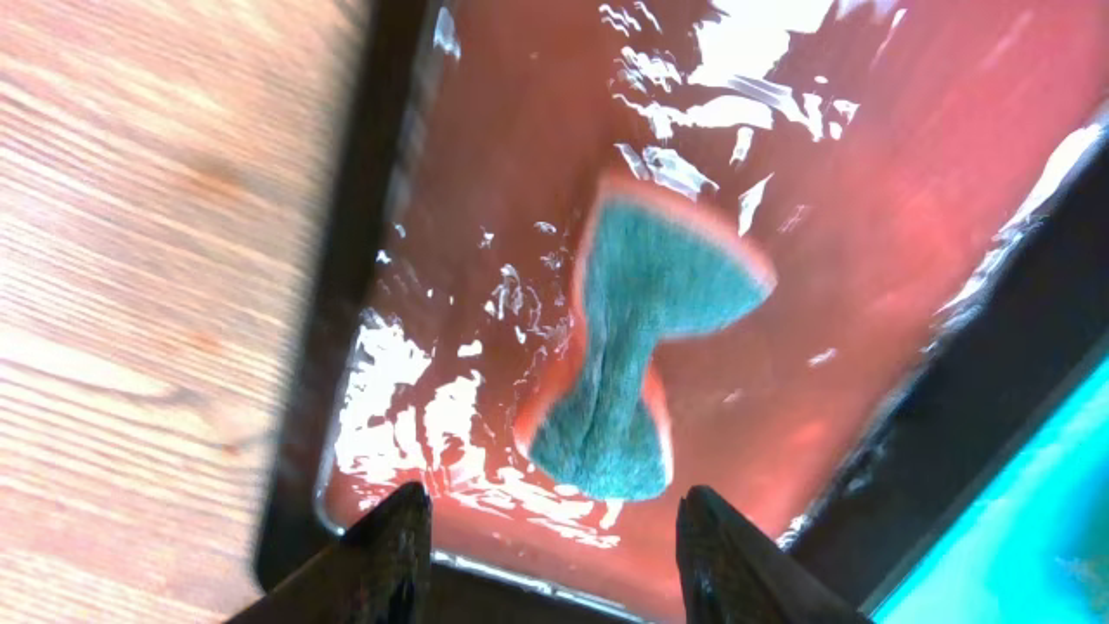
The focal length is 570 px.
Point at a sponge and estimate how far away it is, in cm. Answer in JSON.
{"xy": [671, 278], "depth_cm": 14.4}
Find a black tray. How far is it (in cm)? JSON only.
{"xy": [1023, 354], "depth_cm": 15.4}
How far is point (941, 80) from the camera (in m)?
0.14
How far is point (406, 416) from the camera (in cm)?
19.8
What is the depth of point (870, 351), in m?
0.18
